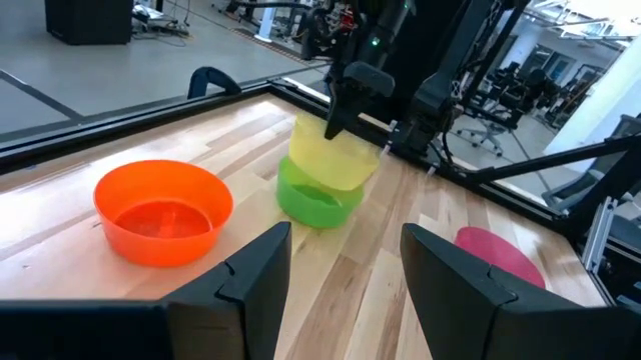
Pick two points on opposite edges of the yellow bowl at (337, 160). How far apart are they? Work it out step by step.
Actual size ≈ 10.7 cm
Edge pixels: (291, 136), (370, 175)
Size in the image = √((370 - 291)² + (175 - 136)²) = 88 px
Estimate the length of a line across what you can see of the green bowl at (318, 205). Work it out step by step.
Actual size ≈ 10.0 cm
Edge pixels: (277, 183), (351, 212)
Size in the image = √((351 - 277)² + (212 - 183)²) = 79 px
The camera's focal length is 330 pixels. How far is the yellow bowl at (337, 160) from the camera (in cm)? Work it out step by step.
Distance = focal length × actual size / size in the image = 330 × 10.7 / 88 = 40.1 cm
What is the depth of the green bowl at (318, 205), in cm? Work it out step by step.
Distance = focal length × actual size / size in the image = 330 × 10.0 / 79 = 41.8 cm
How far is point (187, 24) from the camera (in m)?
4.490
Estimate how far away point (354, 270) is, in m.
0.370
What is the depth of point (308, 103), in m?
0.766
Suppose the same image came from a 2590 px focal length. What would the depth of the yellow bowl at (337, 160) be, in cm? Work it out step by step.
Distance = focal length × actual size / size in the image = 2590 × 10.7 / 88 = 314.9 cm
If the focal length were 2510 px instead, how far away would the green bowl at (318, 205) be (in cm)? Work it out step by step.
Distance = focal length × actual size / size in the image = 2510 × 10.0 / 79 = 317.7 cm
